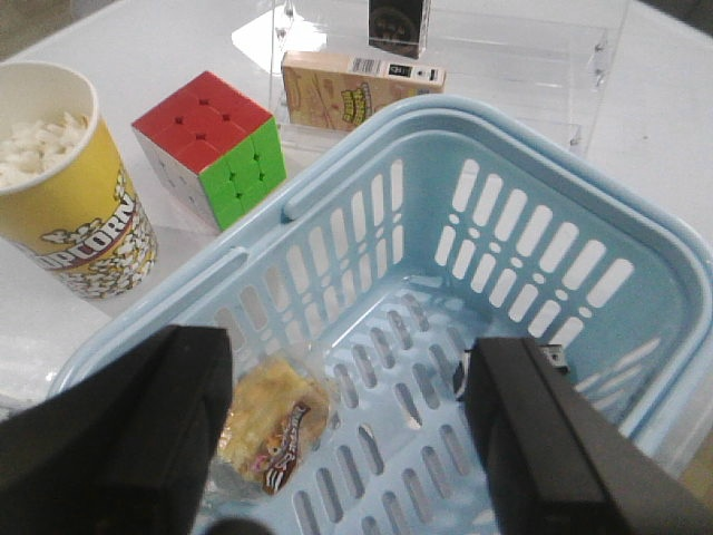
Behind the popcorn cup at x=67, y=190, at a greater camera distance, sits the colour cube at x=217, y=146, by 10.2 cm.
The estimated depth of the spot at pixel x=313, y=85 from the camera is 53.4 cm.
Of the small carton at x=357, y=90 and the spot at pixel x=489, y=292, the one sitting further away is the small carton at x=357, y=90.
Measured from the camera, the farther of the spot at pixel x=502, y=253 and the spot at pixel x=325, y=116 is the spot at pixel x=325, y=116.
Measured from the camera, the spot at pixel x=569, y=263 is 35.4 cm away.
The spot at pixel x=442, y=284 has a depth from the camera of 48.4 cm.
The spot at pixel x=480, y=278 sits 45.1 cm from the camera.
